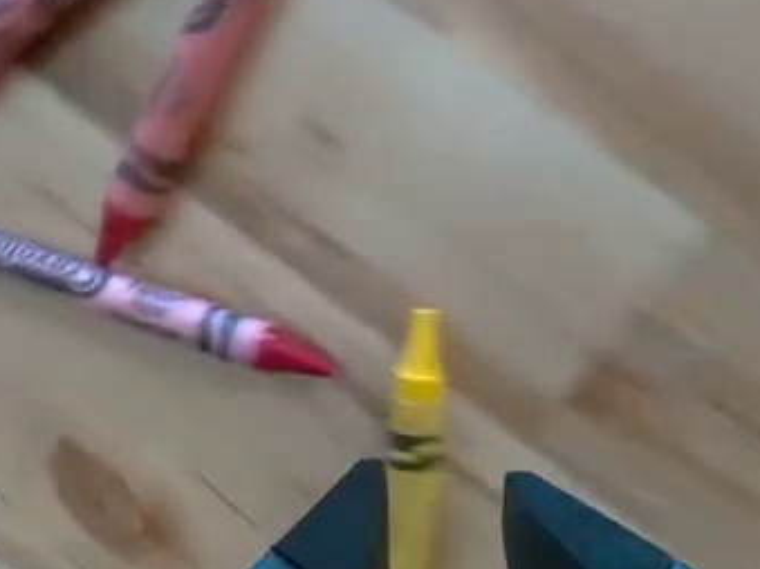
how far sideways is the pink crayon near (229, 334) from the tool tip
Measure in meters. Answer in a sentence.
The left/right displacement of the pink crayon near (229, 334) relative to the tool tip is 0.039 m left.
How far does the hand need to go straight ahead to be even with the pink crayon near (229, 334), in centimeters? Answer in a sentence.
The remaining forward travel before the fingers are even with the pink crayon near (229, 334) is 2.4 cm.
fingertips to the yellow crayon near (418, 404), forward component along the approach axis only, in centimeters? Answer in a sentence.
The along-axis distance from the fingertips to the yellow crayon near (418, 404) works out to 1.6 cm.
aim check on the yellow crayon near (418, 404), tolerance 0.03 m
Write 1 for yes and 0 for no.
1
